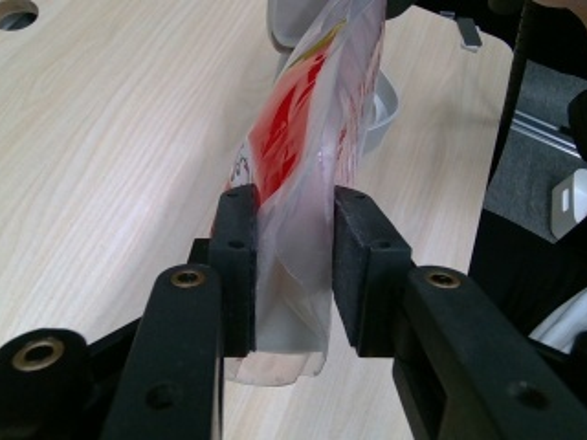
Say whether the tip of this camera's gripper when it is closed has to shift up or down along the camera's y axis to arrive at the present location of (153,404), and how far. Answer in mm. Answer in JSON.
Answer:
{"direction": "down", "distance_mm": 22}

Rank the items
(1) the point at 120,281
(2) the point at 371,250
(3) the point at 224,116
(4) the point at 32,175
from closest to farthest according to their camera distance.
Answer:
(2) the point at 371,250, (1) the point at 120,281, (4) the point at 32,175, (3) the point at 224,116

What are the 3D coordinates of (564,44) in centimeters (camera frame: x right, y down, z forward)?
(79.2, -51.5, 122.0)

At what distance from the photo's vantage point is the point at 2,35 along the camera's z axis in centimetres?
38.1

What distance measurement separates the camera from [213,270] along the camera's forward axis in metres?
0.078

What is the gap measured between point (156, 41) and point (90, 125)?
12.3 centimetres

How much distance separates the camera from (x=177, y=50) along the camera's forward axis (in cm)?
41.1

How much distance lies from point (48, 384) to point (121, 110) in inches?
14.38

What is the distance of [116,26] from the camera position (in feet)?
1.346

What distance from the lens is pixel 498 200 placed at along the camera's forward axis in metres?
1.188

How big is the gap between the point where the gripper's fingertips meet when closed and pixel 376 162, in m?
0.299

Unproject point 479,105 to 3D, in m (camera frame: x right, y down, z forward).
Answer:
(0.204, -0.126, 0.451)

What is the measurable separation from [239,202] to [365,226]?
34 mm

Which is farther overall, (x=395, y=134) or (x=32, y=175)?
(x=395, y=134)

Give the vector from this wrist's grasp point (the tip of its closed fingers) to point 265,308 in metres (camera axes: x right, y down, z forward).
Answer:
(-0.009, 0.021, -0.010)

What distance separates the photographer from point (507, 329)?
0.065 metres

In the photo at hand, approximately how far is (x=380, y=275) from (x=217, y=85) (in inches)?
14.27

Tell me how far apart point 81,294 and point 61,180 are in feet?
0.343

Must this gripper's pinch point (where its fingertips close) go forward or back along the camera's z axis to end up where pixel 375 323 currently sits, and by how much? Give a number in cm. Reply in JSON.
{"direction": "back", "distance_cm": 2.4}

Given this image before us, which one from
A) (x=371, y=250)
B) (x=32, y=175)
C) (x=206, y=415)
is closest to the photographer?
(x=206, y=415)

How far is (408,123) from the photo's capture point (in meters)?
0.422

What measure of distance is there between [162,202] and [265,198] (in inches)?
9.78

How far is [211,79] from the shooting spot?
402 millimetres

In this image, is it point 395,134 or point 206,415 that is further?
point 395,134

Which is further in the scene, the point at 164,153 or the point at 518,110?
the point at 518,110

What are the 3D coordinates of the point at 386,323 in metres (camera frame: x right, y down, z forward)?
(0.020, 0.022, 0.088)

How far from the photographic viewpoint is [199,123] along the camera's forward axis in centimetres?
37.8
